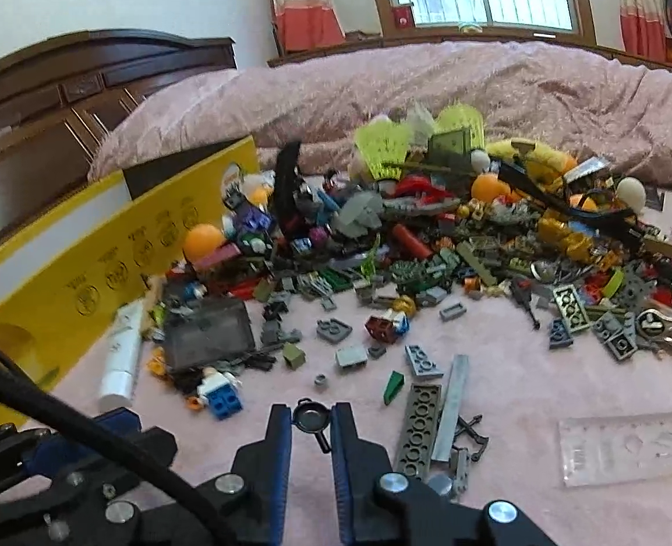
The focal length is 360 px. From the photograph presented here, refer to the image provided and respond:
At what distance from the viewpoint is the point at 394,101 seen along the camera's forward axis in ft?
1.72

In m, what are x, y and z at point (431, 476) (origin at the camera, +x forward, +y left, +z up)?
(0.128, -0.042, -0.083)

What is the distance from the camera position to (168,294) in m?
0.30

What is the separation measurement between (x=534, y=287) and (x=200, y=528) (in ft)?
0.78

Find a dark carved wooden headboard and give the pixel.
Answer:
(28, 124)

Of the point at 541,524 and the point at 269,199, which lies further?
the point at 269,199

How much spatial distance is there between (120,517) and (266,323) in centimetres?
18.1

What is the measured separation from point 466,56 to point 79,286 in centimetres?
67.7

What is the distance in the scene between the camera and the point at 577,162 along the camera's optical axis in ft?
1.22

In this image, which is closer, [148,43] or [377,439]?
[377,439]

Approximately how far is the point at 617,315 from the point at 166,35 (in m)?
1.83

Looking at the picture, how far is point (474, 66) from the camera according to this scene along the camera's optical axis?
0.51m

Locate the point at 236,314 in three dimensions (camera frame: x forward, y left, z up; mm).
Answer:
(240, 69, -28)

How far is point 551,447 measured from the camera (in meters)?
0.13

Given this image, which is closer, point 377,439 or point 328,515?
point 328,515

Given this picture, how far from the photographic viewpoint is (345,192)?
0.33 meters

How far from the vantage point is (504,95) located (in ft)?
1.53

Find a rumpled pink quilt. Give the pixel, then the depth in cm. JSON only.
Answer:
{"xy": [523, 88], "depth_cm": 46.2}

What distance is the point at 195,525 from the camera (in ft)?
0.19
